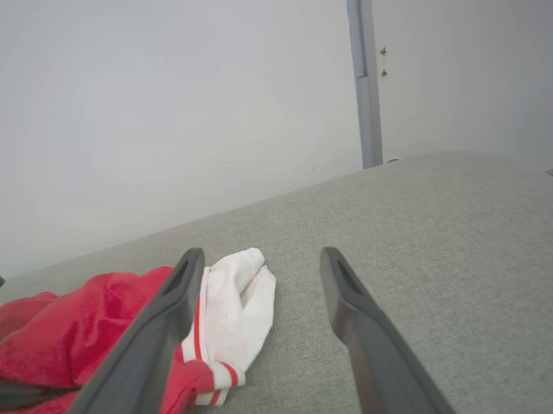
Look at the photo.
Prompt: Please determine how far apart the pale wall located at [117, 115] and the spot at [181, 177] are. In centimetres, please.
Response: 15.7 cm

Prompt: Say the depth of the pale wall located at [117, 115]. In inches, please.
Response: 18.8 in

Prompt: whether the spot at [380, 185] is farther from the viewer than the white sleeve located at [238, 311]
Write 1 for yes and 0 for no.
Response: 1

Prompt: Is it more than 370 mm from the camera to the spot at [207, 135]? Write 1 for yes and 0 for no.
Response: 1

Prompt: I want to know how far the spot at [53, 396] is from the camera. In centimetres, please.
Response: 17.3 cm

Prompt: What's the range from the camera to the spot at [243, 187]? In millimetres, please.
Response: 594 mm

